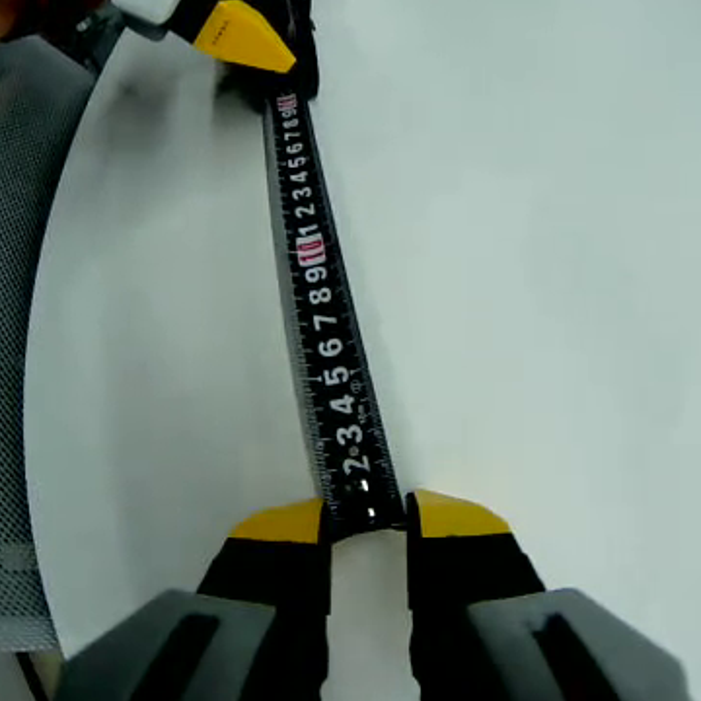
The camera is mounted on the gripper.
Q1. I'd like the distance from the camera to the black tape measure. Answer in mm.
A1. 118 mm

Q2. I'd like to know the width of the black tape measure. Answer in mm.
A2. 25 mm

